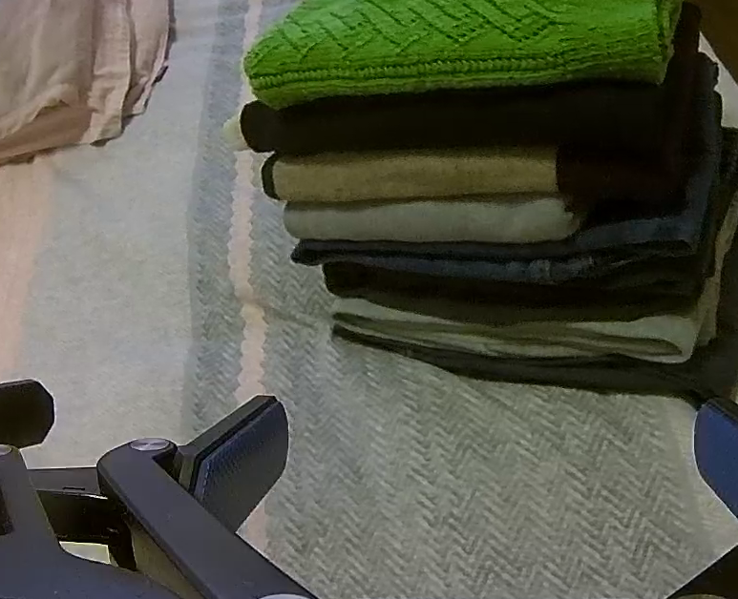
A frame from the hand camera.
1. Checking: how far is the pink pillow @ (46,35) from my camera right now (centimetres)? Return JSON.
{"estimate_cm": 78.4}
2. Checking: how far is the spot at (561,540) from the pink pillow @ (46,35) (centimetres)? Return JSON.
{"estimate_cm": 79.9}
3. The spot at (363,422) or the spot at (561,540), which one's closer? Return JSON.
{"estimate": "spot at (561,540)"}
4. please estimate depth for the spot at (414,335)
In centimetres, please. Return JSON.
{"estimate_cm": 51.5}
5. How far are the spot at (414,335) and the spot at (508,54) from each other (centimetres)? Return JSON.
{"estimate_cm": 23.2}
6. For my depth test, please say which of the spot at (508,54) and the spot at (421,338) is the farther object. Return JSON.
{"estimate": "spot at (421,338)"}
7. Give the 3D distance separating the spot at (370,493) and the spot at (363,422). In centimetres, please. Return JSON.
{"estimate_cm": 5.8}
